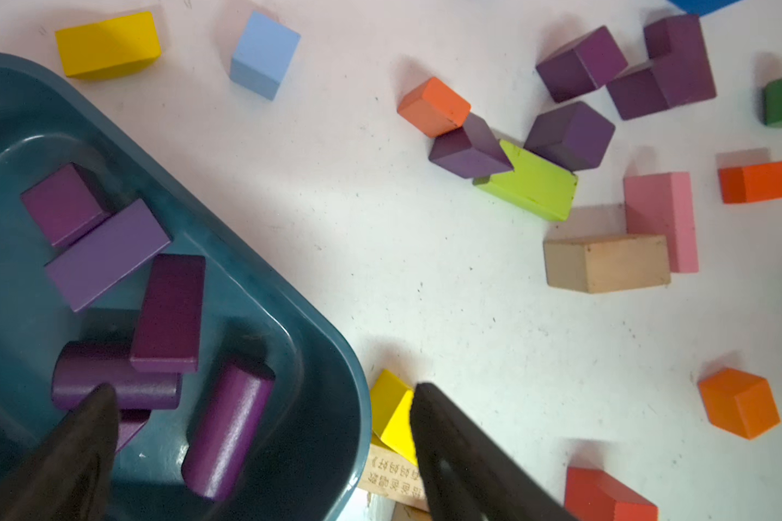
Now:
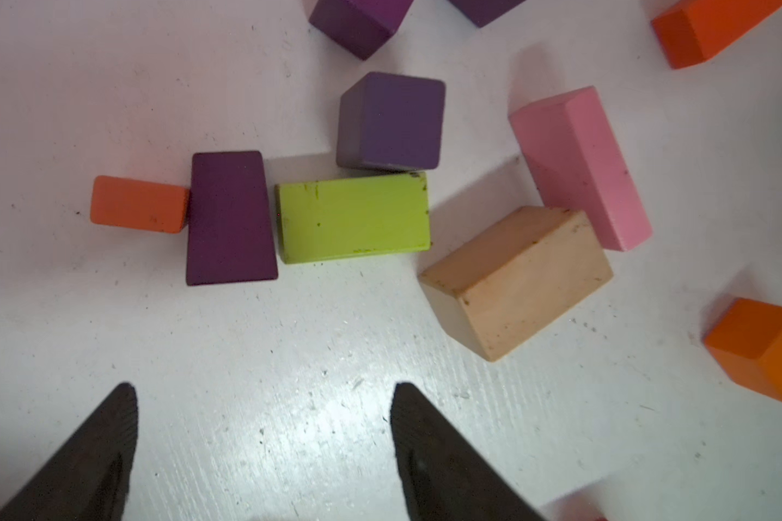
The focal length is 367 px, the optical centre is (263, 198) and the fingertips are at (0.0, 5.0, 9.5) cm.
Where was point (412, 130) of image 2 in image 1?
[591, 142]
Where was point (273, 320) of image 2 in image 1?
[453, 220]
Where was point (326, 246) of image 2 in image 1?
[512, 185]
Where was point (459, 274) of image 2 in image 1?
[580, 240]
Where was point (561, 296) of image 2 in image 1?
[639, 277]
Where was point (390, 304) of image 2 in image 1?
[522, 248]
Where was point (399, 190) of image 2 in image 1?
[561, 178]
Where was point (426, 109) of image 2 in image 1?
[601, 135]
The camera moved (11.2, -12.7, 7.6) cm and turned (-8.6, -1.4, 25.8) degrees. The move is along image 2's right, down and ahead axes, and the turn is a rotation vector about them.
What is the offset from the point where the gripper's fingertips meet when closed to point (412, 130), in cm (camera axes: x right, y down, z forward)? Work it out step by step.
Same point in image 1: (591, 142)
Lens distortion: small
With the camera's turn undone = (591, 142) rotated by (8.6, 1.4, -25.8) degrees = (555, -71)
Parallax in y = -71 − 130 = -201 px
Pixels from centre = -71 − 198 = -269 px
Depth = (focal length × move down − pixels from centre × move ahead) / parallax = (367 × (-12.7) − (-269) × 7.6) / (-201) = (-4660.9 − (-2044.4)) / (-201) = -2616.5 / (-201) = 13.0 cm
Right of the camera ≈ 5.3 cm
Down from the camera ≈ -2.2 cm
From the fingertips = (right, down, depth) − fingertips = (5.3, -2.2, 13.0) − (0.0, 5.0, 9.5) = (5.3, -7.2, 3.5) cm
Would closing now pinch that exact spot? no
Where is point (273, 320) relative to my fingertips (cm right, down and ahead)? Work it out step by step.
Same point in image 1: (453, 220)
Lens distortion: small
With the camera's turn undone = (453, 220) rotated by (8.6, 1.4, -25.8) degrees = (446, 77)
Parallax in y = 77 − 320 = -243 px
Pixels from centre = 77 − 198 = -121 px
Depth = (focal length × move down − pixels from centre × move ahead) / parallax = (367 × (-12.7) − (-121) × 7.6) / (-243) = (-4660.9 − (-919.6)) / (-243) = -3741.3 / (-243) = 15.4 cm
Right of the camera ≈ 0.4 cm
Down from the camera ≈ 4.8 cm
From the fingertips = (right, down, depth) − fingertips = (0.4, 4.8, 15.4) − (0.0, 5.0, 9.5) = (0.4, -0.2, 5.9) cm
Would closing now pinch that exact spot? no
